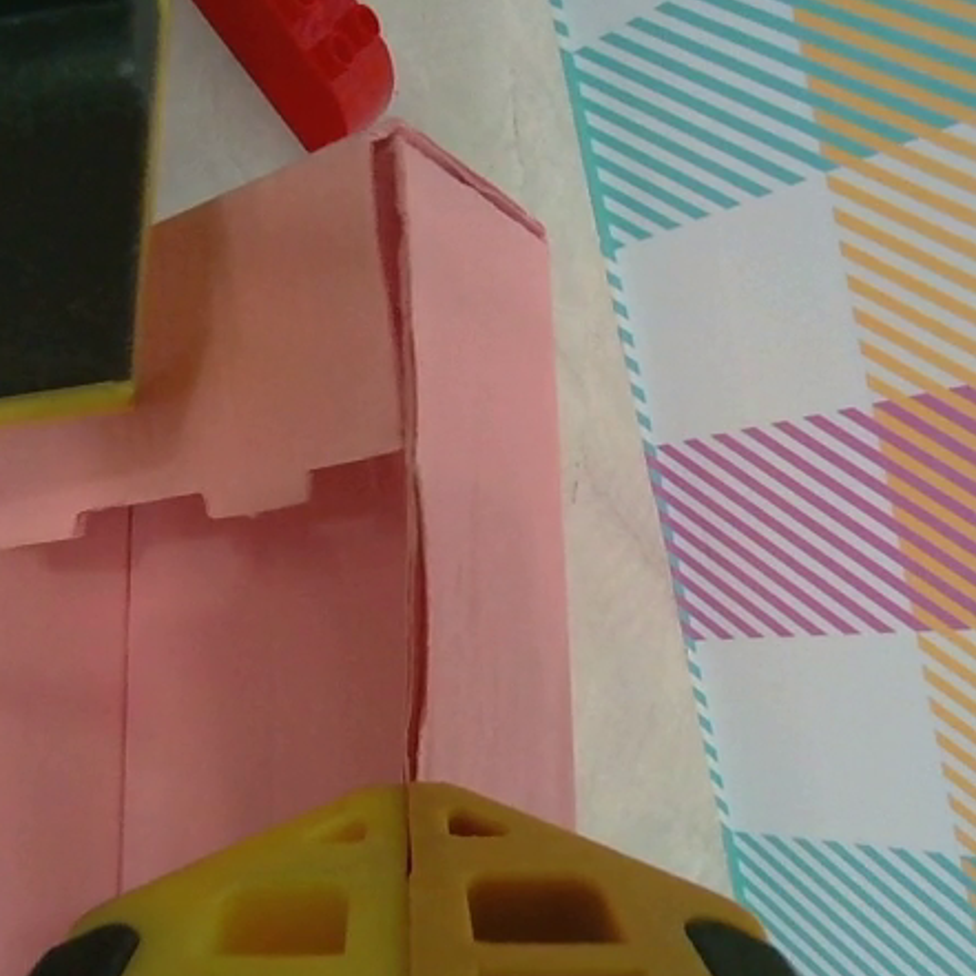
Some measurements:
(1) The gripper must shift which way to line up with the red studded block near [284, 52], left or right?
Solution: left
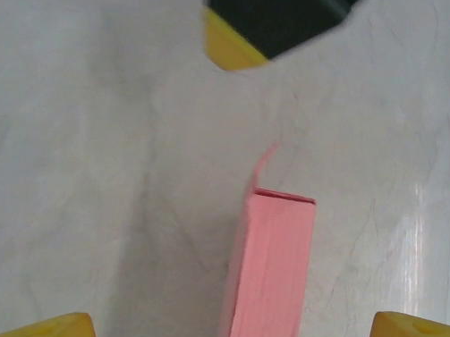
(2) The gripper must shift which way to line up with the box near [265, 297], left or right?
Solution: right
